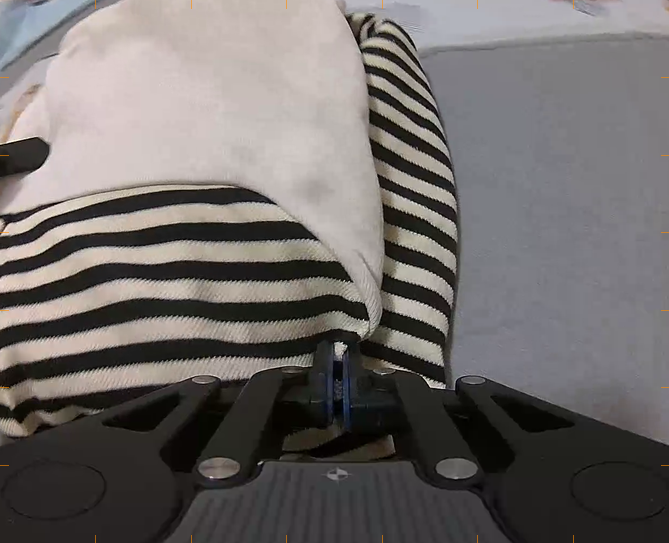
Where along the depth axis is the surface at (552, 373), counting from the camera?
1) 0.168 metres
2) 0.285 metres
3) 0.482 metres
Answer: 1
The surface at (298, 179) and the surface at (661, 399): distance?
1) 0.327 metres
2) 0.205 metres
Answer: 2
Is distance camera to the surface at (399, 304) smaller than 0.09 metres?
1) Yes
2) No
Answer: 2
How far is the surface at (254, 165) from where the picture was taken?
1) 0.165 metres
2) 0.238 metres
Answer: 1
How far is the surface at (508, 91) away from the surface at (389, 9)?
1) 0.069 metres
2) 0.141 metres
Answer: 2
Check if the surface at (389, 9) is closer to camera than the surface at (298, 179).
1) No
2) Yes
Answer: 1
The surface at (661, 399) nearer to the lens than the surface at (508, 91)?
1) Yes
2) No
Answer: 1
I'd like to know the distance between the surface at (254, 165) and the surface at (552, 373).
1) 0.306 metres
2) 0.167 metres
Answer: 2
